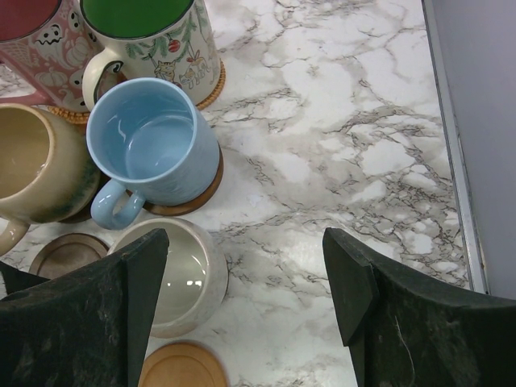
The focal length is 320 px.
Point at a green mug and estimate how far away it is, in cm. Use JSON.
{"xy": [160, 39], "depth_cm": 25.5}
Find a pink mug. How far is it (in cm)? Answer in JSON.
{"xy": [47, 44], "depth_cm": 25.7}
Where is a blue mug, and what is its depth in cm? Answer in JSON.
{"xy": [149, 139], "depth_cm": 33.6}
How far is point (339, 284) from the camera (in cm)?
12.3
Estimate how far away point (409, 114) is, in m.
0.36
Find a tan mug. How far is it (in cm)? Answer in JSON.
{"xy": [49, 172], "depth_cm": 24.8}
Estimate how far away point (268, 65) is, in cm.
37.7
